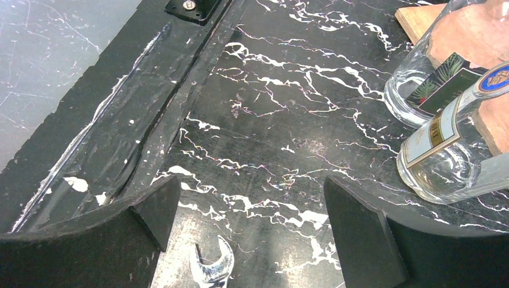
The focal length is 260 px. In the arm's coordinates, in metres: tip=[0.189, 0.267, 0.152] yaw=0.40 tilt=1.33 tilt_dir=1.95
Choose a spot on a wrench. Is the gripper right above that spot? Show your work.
Wrench: pixel (210, 275)
Spot straight below the gripper: (241, 223)
Error right in the image: about -0.028 m
Error up in the image: about -0.050 m
Image right, in the arm's axes = (cos(yaw), sin(yaw)) = (cos(0.40), sin(0.40)) = (0.921, 0.389)
Image up, in the arm's axes = (-sin(yaw), cos(yaw)) = (-0.389, 0.921)
Move = error right * image right + error up * image up = -0.028 * (0.921, 0.389) + (-0.050) * (-0.389, 0.921) = (-0.006, -0.057) m
Target = tip + move = (0.189, 0.267) + (-0.006, -0.057) = (0.183, 0.210) m
Length of the move = sqrt((-0.006)^2 + (-0.057)^2) = 0.057 m
Lined up (within 0.02 m)? 0.057 >= 0.02, so no
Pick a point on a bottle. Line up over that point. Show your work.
Bottle: pixel (451, 160)
Spot straight below the gripper: (241, 223)
Error right in the image: about 0.185 m
Error up in the image: about 0.040 m
Image right, in the arm's axes = (cos(yaw), sin(yaw)) = (cos(0.40), sin(0.40)) = (0.921, 0.389)
Image up, in the arm's axes = (-sin(yaw), cos(yaw)) = (-0.389, 0.921)
Move = error right * image right + error up * image up = 0.185 * (0.921, 0.389) + 0.040 * (-0.389, 0.921) = (0.155, 0.109) m
Target = tip + move = (0.189, 0.267) + (0.155, 0.109) = (0.344, 0.376) m
Length of the move = sqrt(0.155^2 + 0.109^2) = 0.189 m
Already lined up (within 0.02 m)? 0.189 >= 0.02, so no
